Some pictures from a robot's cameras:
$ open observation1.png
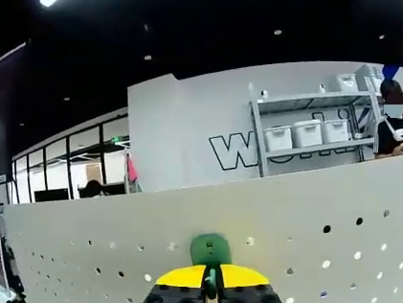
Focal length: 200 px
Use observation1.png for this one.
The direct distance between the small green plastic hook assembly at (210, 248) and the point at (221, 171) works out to 8 feet.
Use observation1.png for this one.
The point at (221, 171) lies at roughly 9 feet from the camera.
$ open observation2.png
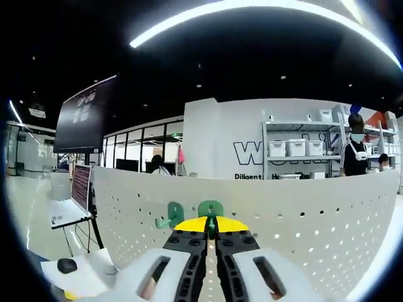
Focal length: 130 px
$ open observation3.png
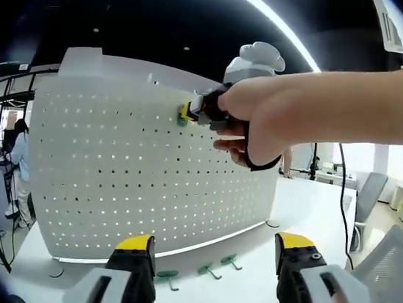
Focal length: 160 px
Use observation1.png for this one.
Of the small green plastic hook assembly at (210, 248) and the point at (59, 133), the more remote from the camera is the point at (59, 133).
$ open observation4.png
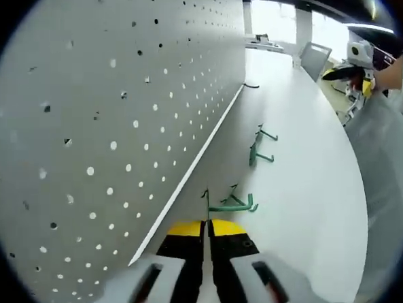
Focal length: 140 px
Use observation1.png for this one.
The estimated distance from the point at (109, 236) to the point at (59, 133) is 16 feet.
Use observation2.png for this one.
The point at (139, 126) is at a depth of 14 feet.
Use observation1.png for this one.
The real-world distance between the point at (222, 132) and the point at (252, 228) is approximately 8 feet.
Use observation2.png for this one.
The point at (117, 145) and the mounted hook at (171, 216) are 19 feet apart.
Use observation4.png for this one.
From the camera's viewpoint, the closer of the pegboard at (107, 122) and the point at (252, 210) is the pegboard at (107, 122).
